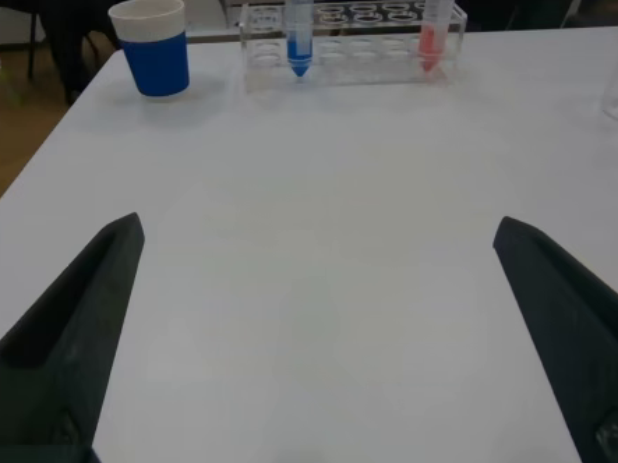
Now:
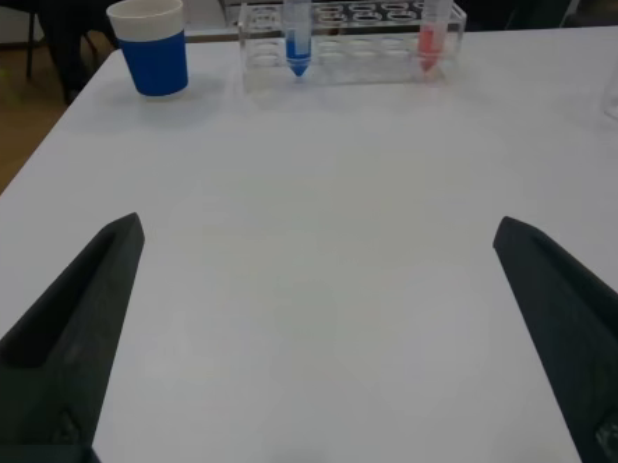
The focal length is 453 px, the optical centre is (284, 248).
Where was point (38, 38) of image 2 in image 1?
[39, 39]
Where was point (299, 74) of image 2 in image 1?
[300, 74]
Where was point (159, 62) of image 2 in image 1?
[161, 62]
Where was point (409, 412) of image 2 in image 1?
[409, 411]
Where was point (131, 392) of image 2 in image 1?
[133, 391]
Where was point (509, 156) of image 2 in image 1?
[510, 157]
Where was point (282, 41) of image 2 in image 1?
[283, 41]
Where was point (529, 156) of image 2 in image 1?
[529, 157]
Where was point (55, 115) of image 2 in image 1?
[56, 115]
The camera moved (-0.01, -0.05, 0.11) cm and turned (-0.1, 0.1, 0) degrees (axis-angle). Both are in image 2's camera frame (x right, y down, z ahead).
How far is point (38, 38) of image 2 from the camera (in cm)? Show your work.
Match in image 1: (39, 39)
Lens distortion: small
Without the rotation = (39, 39) rotated by (0.1, -0.1, 0) degrees = (38, 38)
Disparity in x = 38 − 38 = 0 px, too small to triangulate
Depth by eye ≈ 280.0 cm
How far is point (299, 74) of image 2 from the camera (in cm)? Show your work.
Match in image 1: (300, 74)
Lens distortion: small
Without the rotation = (300, 74) rotated by (0.1, -0.1, 0) degrees = (299, 73)
Disparity in y = 73 − 74 = -1 px, too small to triangulate
Depth by eye ≈ 51.4 cm
